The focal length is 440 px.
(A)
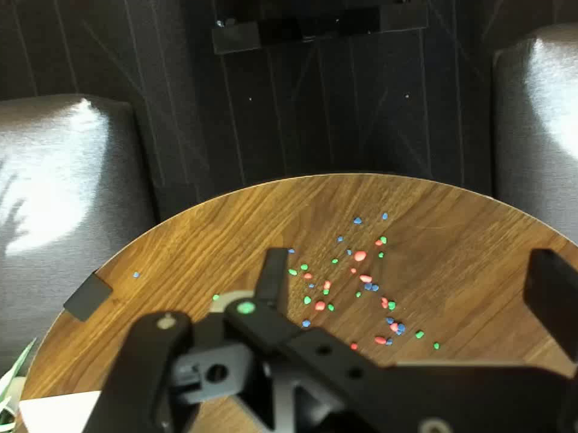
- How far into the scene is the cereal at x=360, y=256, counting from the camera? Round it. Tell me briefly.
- 44 centimeters from the camera.
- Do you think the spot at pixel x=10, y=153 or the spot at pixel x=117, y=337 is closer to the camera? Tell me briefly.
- That would be the spot at pixel x=117, y=337.
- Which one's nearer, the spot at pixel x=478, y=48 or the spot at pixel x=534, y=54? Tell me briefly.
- Should be the spot at pixel x=534, y=54.
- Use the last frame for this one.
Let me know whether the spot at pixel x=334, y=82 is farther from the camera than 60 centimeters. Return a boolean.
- True
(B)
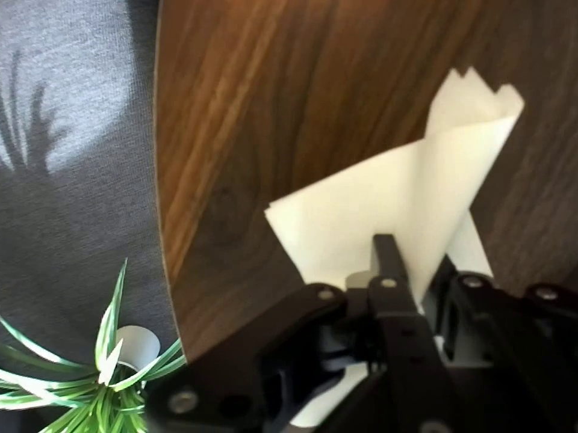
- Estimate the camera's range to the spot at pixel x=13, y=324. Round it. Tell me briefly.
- Roughly 94 centimeters from the viewpoint.
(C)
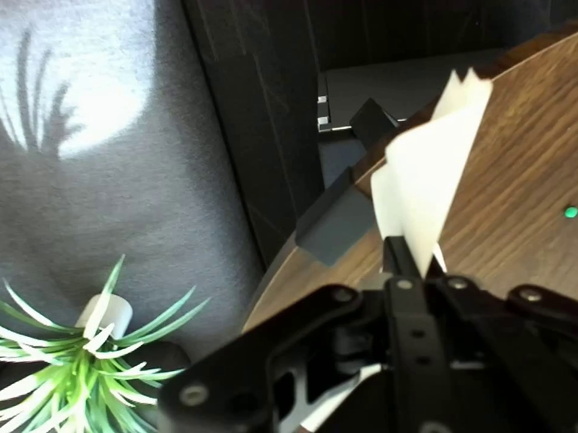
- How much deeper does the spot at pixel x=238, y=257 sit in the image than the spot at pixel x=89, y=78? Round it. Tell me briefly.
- That's about 25 centimeters.
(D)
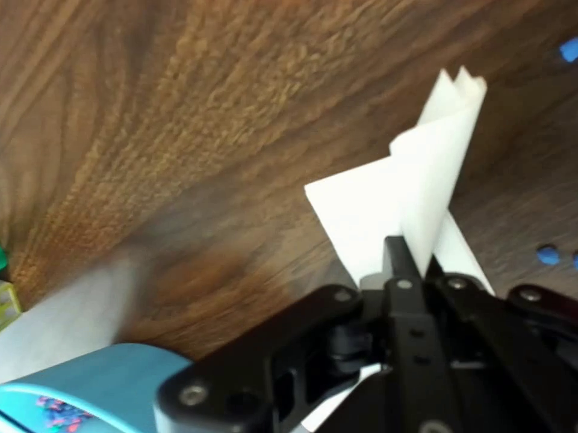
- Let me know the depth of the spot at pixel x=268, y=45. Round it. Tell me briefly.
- Depth: 17 centimeters.
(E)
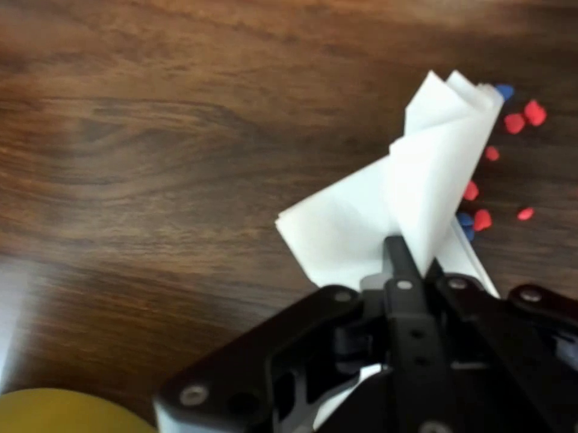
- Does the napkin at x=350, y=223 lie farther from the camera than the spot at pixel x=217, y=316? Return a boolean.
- False
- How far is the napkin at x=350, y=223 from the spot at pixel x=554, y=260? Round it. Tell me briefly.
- My estimate is 8 centimeters.
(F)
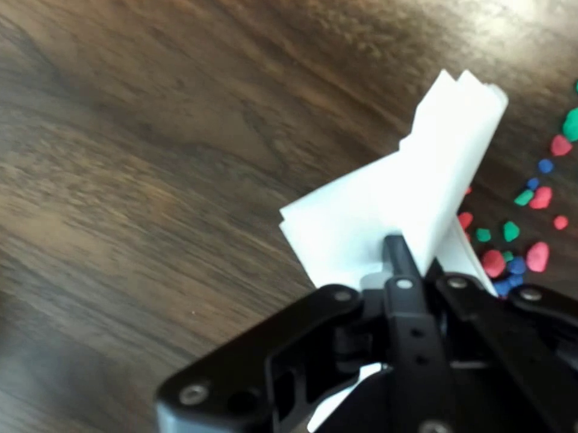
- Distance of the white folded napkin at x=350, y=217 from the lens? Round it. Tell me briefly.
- Somewhere near 16 centimeters.
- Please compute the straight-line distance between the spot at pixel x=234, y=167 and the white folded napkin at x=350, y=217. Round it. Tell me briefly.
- Somewhere around 5 centimeters.
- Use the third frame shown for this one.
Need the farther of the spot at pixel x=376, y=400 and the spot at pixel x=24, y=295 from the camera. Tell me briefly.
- The spot at pixel x=24, y=295 is more distant.
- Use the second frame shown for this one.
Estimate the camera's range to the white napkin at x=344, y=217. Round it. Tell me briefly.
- 16 centimeters.
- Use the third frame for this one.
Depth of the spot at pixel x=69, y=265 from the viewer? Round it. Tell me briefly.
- 103 centimeters.
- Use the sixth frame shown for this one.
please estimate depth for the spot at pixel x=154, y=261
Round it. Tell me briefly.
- 18 centimeters from the camera.
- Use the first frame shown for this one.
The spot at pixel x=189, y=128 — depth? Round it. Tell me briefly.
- Looks like 146 centimeters.
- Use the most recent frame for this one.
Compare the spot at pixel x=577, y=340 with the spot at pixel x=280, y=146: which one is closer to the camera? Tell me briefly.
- Closer: the spot at pixel x=577, y=340
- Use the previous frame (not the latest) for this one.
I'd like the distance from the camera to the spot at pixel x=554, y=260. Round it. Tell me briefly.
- 16 centimeters from the camera.
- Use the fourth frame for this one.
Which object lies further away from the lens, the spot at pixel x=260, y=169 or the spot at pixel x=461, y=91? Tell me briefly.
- The spot at pixel x=260, y=169 is the farther one.
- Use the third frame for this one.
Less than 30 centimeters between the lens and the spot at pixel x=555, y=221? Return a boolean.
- True
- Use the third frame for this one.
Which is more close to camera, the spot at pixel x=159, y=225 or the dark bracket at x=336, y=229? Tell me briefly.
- Pretty sure it's the dark bracket at x=336, y=229.
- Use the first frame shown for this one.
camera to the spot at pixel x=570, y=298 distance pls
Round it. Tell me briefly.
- 12 centimeters or so.
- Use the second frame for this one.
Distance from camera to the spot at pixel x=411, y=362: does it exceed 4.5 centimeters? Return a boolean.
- True
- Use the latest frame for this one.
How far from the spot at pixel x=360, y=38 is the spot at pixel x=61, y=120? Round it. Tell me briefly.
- About 11 centimeters apart.
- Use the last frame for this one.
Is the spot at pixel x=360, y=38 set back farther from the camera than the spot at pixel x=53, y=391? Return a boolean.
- False
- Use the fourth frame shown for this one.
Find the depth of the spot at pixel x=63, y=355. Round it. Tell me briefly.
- Estimated at 34 centimeters.
